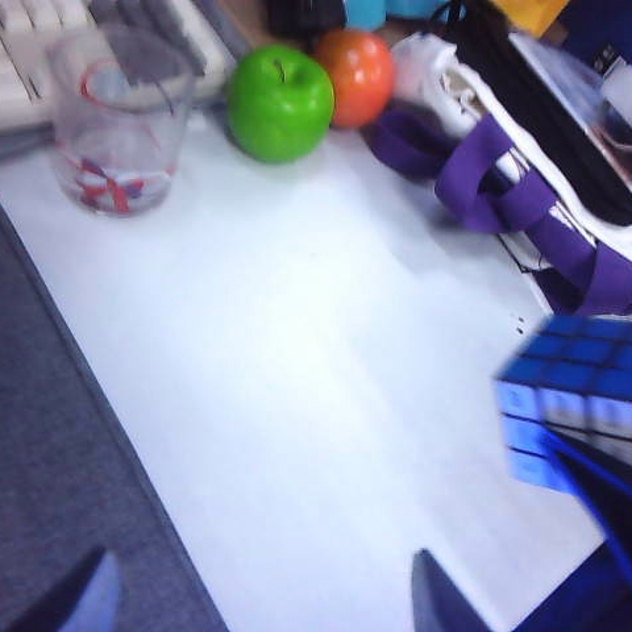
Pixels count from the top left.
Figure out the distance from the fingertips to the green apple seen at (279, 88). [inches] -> The fingertips are 15.1 in from the green apple seen at (279, 88).
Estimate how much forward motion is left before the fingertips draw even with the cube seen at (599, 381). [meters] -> The cube seen at (599, 381) is 0.134 m ahead.
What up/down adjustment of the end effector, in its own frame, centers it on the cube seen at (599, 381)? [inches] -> In the gripper's own frame, the vertical correction needed to align with the cube seen at (599, 381) is 2.3 in down.
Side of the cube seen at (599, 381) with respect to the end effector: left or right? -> Confirmed: right.
